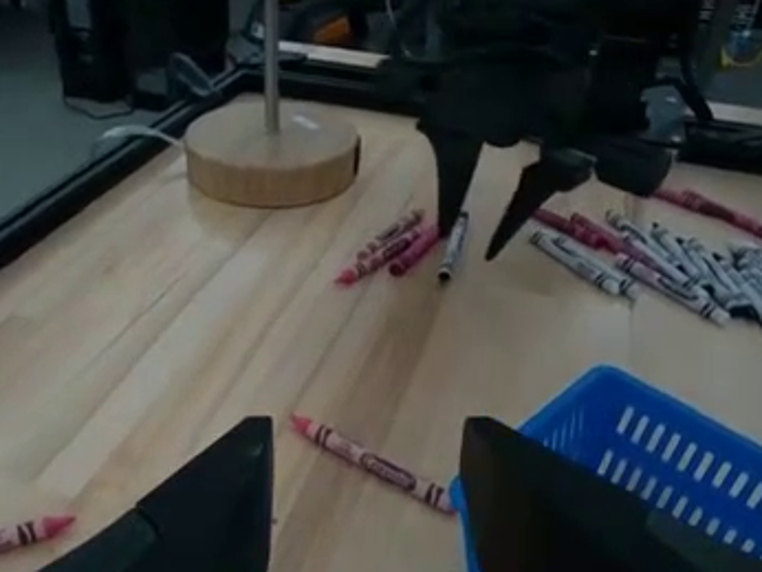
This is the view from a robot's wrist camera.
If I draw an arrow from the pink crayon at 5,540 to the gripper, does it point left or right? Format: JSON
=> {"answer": "right"}
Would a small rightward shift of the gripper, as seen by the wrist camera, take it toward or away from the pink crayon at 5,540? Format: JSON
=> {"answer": "away from"}
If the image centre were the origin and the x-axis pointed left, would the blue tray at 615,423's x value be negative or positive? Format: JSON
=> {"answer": "negative"}
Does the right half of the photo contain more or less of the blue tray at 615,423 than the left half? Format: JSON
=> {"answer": "more"}
